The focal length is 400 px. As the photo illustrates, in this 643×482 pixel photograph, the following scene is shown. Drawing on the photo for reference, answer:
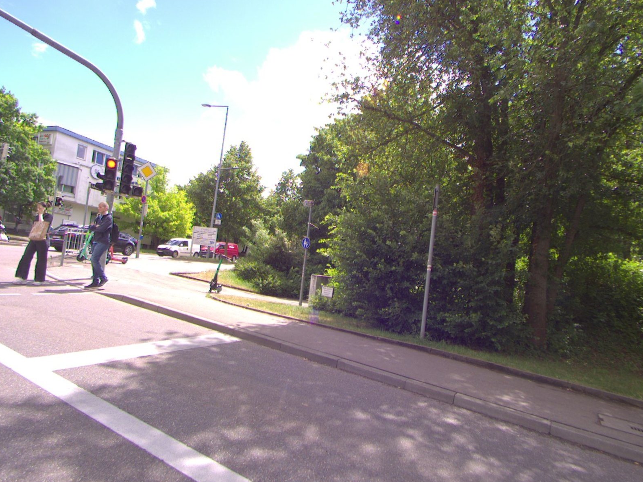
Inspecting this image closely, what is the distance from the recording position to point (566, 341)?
911 cm

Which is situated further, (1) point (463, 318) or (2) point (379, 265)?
(2) point (379, 265)

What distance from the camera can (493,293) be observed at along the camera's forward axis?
776 cm

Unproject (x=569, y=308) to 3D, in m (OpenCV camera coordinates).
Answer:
(6.60, 1.72, 10.64)

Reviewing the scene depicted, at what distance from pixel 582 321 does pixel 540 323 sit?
285 centimetres

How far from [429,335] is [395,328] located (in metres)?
0.72

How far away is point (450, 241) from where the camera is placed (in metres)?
8.83

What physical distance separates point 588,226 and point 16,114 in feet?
124

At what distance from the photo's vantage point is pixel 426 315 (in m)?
7.52

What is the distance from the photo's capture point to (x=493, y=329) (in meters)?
8.21

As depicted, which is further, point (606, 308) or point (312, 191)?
point (312, 191)

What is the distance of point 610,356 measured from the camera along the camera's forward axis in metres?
9.19

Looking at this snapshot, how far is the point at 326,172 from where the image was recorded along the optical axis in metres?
24.5

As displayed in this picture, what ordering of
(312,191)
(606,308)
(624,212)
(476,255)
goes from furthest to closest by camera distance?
(312,191)
(606,308)
(624,212)
(476,255)

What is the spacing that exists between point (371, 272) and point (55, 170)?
3608cm

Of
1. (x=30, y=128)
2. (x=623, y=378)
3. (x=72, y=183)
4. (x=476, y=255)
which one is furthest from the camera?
(x=72, y=183)

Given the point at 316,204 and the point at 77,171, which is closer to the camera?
the point at 316,204

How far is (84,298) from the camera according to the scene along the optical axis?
8.12 metres

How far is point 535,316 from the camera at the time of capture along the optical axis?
9.01 metres

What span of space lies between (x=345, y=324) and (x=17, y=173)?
111 ft

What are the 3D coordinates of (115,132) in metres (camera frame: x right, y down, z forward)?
(-5.58, -2.82, 10.95)

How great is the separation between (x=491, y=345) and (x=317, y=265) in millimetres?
16335

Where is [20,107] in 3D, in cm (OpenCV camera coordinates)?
(-2296, -981, 3096)
